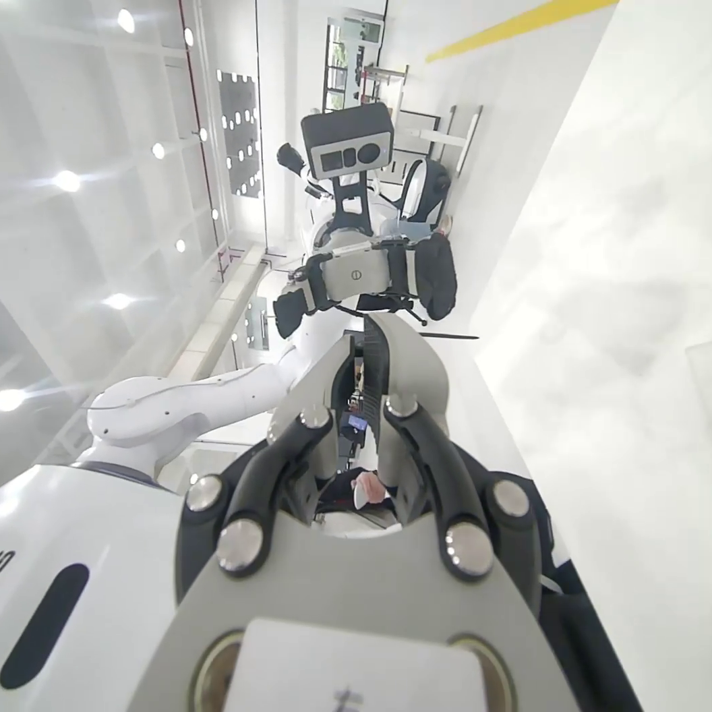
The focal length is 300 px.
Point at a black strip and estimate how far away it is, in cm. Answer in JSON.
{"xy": [42, 631], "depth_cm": 23.2}
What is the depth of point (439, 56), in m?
3.46
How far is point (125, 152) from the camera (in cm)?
433.7
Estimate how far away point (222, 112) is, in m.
5.88
